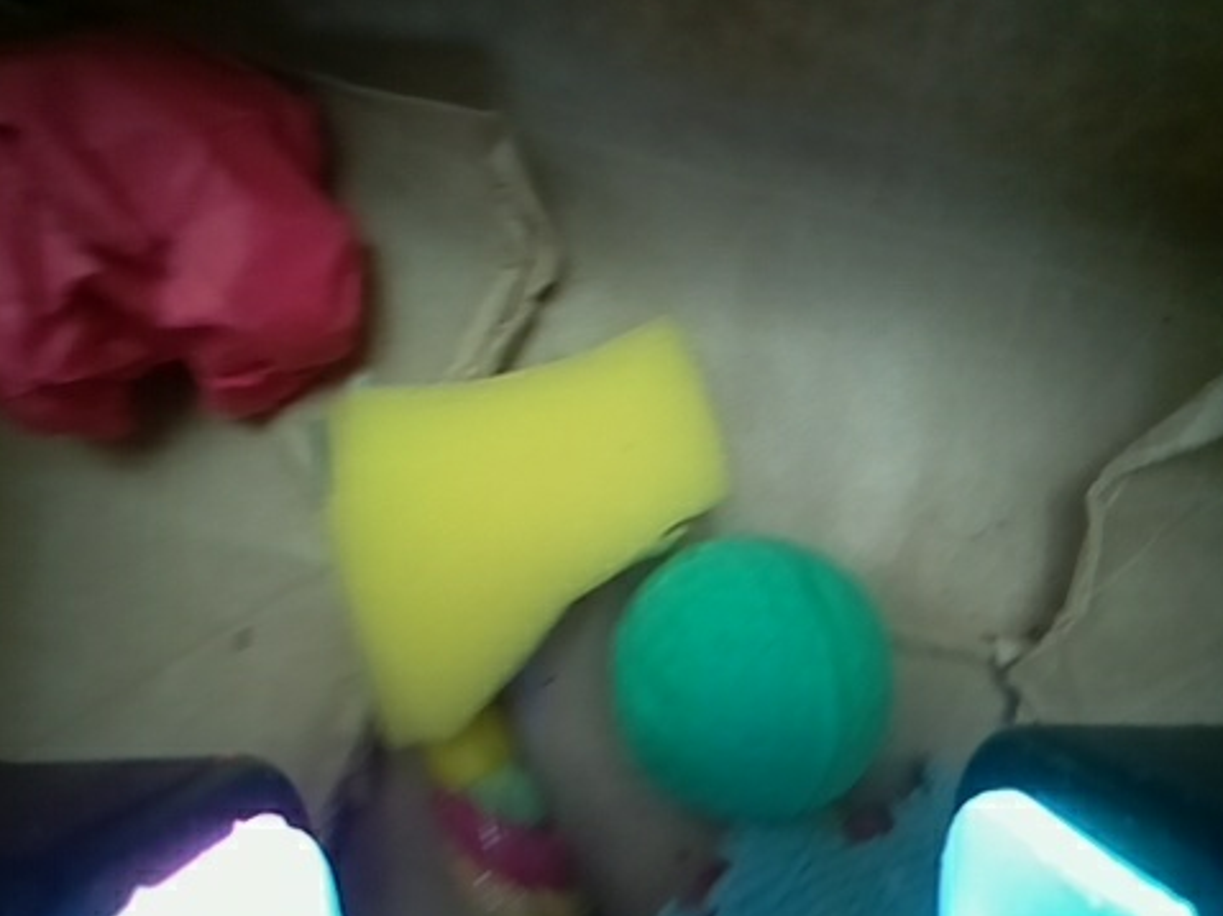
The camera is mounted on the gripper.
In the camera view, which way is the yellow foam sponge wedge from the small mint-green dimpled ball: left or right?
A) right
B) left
B) left
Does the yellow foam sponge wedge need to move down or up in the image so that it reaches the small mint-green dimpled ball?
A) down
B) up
A) down
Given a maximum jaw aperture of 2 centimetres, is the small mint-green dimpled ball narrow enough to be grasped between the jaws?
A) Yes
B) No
B) No
